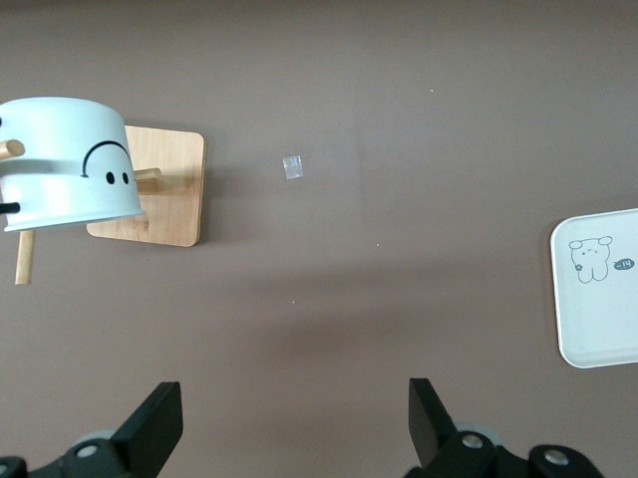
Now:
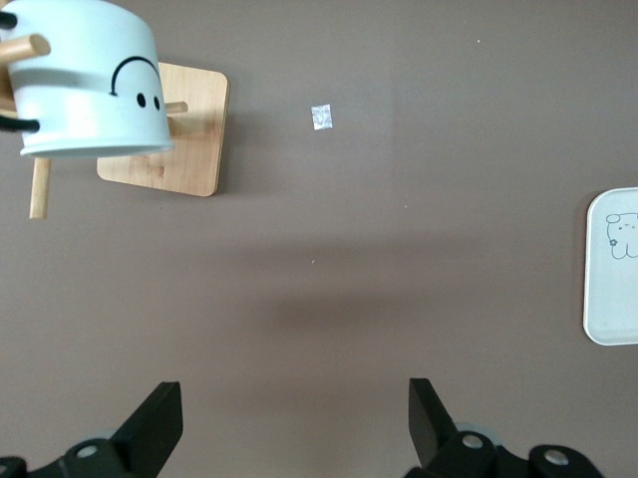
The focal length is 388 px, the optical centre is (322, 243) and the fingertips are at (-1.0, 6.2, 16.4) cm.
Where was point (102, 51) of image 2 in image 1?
[73, 141]
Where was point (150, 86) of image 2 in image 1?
[118, 164]
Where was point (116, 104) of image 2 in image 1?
[87, 184]
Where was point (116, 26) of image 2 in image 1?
[85, 118]
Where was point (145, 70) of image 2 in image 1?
[113, 151]
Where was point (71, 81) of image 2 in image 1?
[47, 168]
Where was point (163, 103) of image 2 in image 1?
[133, 176]
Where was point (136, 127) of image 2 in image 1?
[106, 202]
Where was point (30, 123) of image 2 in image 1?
[12, 206]
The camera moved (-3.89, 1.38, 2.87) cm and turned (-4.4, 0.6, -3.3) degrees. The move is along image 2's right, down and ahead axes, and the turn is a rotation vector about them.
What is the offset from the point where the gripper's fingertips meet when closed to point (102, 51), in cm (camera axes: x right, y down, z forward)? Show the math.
In image 1: (73, 141)
Lens distortion: small
Without the rotation = (73, 141) rotated by (4.4, -0.6, 3.3) degrees = (68, 93)
Disparity in y = 93 - 51 = 42 px
Pixels from centre = 93 - 243 = -150 px
Depth = (focal length * move down - pixels from centre * move ahead) / disparity = (388 * 1.38 - (-150) * 2.87) / 42 = (535.44 - (-430.5)) / 42 = 965.94 / 42 = 23.0 cm
Right of the camera: about -13.2 cm
Down from the camera: about -11.6 cm
From the fingertips = (right, down, depth) - fingertips = (-13.2, -11.6, 23.0) - (-1.0, 6.2, 16.4) = (-12.2, -17.8, 6.6) cm
Between the fingers? no
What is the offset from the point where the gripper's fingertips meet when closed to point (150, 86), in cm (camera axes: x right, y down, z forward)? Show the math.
In image 1: (118, 164)
Lens distortion: small
Without the rotation = (118, 164) rotated by (4.4, -0.6, 3.3) degrees = (114, 120)
Disparity in x = 114 - 150 = -36 px
Pixels from centre = 114 - 322 = -208 px
Depth = (focal length * move right - pixels from centre * move ahead) / disparity = (388 * (-3.89) - (-208) * 2.87) / (-36) = (-1509.32 - (-596.96)) / (-36) = -912.36 / (-36) = 25.3 cm
Right of the camera: about -11.4 cm
Down from the camera: about -10.4 cm
From the fingertips = (right, down, depth) - fingertips = (-11.4, -10.4, 25.3) - (-1.0, 6.2, 16.4) = (-10.4, -16.6, 8.9) cm
Between the fingers? no
